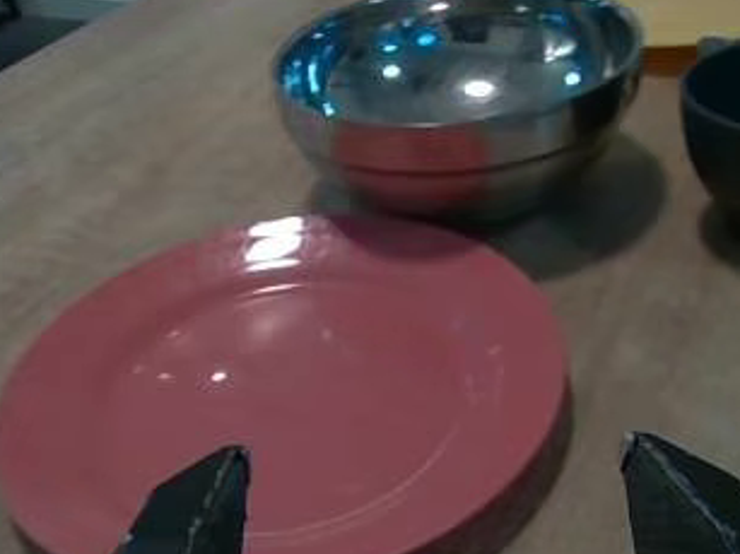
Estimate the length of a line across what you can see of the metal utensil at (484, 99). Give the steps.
True size ≈ 15.1 cm
Opposite edges: (278, 99), (630, 99)
Size in pixels = 630 - 278 = 352 px
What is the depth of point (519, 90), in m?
0.47
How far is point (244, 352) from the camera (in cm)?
38.9
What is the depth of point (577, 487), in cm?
31.8
